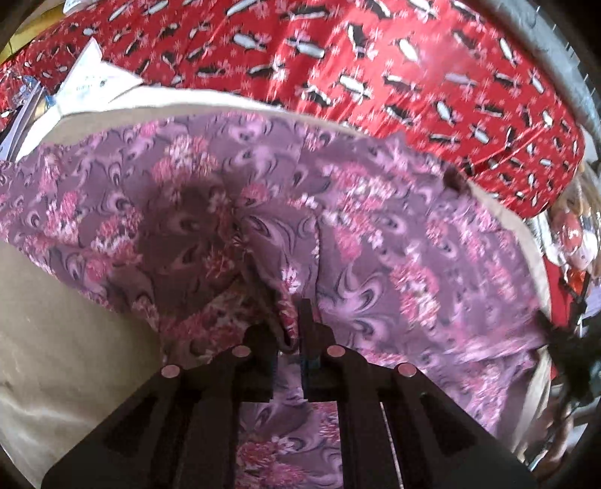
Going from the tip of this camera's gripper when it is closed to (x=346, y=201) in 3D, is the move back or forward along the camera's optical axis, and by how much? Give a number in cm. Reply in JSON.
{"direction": "forward", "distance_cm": 4.1}

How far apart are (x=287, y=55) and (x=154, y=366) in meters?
0.351

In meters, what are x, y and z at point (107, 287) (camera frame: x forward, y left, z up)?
(0.110, 0.114, -0.025)

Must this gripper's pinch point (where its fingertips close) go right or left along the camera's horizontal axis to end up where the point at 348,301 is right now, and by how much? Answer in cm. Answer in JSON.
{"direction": "right", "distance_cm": 3.7}

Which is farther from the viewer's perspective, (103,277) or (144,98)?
(144,98)

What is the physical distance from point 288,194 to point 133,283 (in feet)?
0.395

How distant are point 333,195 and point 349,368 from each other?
13.2 centimetres

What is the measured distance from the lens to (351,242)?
15.9 centimetres

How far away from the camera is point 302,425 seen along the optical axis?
10.6 cm

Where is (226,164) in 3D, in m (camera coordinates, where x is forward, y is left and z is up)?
(0.161, 0.048, 0.062)

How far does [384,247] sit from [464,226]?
132mm

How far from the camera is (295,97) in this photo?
288 millimetres

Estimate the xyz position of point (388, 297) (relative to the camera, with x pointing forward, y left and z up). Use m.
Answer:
(0.149, -0.068, -0.035)

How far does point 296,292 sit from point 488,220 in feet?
0.930

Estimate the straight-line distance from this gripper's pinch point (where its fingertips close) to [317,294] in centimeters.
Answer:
1.9

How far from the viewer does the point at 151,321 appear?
11.1 centimetres

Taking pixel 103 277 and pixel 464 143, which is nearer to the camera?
pixel 103 277

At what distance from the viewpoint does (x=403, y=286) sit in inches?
6.11

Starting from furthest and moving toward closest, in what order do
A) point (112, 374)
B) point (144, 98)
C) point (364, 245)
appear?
point (144, 98) → point (364, 245) → point (112, 374)

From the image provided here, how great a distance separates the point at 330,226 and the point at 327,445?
14.7cm

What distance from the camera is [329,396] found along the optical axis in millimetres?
65

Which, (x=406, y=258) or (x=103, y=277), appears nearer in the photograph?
(x=103, y=277)

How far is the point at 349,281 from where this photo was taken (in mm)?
146

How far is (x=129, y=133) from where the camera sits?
6.31 inches

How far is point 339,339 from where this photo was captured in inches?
5.09

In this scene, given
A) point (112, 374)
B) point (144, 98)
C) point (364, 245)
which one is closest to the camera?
point (112, 374)

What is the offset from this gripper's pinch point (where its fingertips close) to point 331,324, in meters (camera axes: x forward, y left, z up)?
(0.003, -0.025, -0.012)
